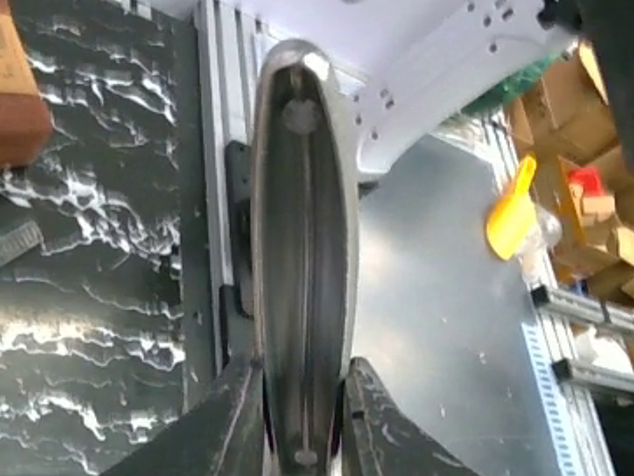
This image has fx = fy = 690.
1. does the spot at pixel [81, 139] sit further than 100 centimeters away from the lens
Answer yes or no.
no
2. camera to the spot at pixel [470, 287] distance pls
87.7 centimeters
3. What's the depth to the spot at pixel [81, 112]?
61.7 centimeters
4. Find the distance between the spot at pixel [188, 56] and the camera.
76.5 centimeters
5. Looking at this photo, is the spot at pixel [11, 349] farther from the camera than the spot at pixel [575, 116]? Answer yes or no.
no
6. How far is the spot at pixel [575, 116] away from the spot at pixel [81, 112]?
240.5 centimeters
